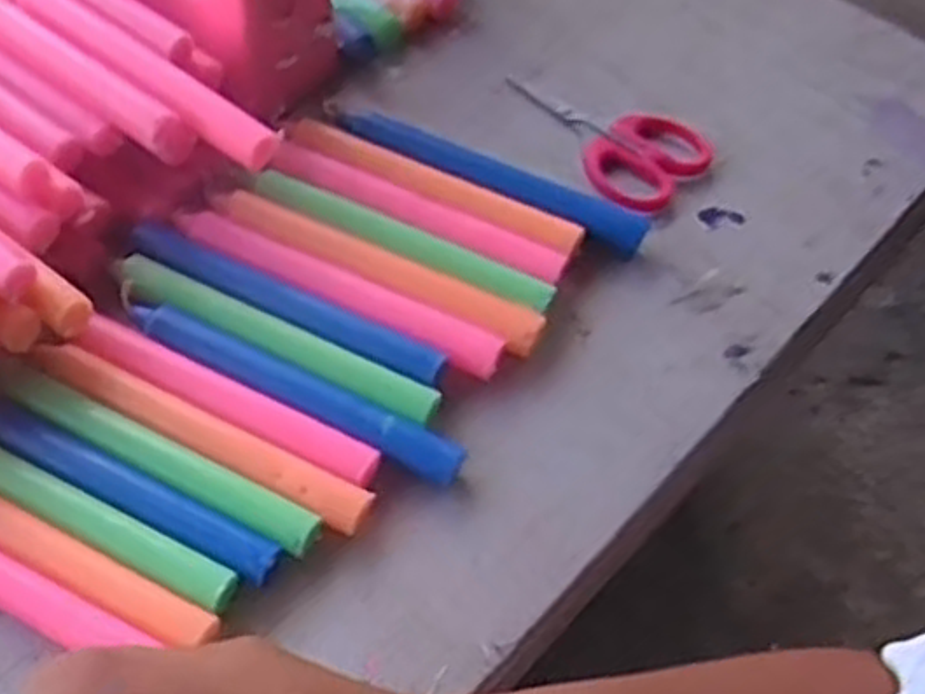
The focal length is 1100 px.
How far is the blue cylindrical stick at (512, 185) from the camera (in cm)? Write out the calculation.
Edge pixels: (337, 113), (638, 250)
Actual span across the view ≈ 16.1 cm
Apparent span = sqrt((638 - 337)^2 + (250 - 113)^2) = 331 px
Depth = focal length * actual span / apparent span = 1100 * 16.1 / 331 = 53.5 cm
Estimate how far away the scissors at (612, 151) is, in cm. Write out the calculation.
Edge pixels: (520, 94), (708, 140)
Actual span across the view ≈ 10.0 cm
Apparent span = sqrt((708 - 520)^2 + (140 - 94)^2) = 194 px
Depth = focal length * actual span / apparent span = 1100 * 10.0 / 194 = 56.7 cm
